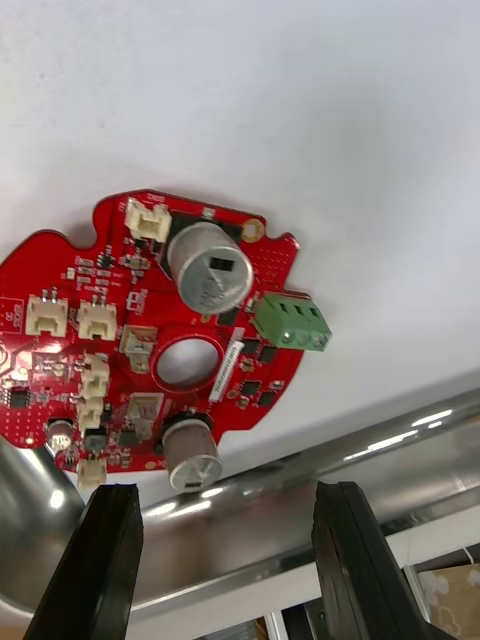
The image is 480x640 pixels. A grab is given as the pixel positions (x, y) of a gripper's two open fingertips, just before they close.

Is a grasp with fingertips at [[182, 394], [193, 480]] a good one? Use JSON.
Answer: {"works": true}

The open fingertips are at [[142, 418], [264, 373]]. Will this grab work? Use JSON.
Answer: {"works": false, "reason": "slips"}

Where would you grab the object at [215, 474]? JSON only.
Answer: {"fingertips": [[126, 464], [243, 420]]}

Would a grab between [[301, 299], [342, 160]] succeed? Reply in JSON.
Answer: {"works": false, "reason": "finger_hits_object"}

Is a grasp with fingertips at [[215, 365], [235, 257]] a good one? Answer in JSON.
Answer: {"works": false, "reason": "misses"}

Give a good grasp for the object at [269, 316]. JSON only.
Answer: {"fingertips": [[273, 362], [302, 261]]}

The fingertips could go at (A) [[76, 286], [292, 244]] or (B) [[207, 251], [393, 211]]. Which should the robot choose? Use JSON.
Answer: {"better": "A", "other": "finger_hits_object"}

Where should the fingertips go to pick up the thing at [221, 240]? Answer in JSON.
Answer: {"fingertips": [[120, 294], [258, 194]]}

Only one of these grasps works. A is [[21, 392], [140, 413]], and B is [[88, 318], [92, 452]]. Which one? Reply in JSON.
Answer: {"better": "A", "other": "blocked"}

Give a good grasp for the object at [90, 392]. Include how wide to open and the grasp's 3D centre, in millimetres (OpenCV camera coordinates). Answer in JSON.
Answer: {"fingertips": [[31, 389], [144, 390]], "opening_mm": 29, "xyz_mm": [-37, 21, 103]}

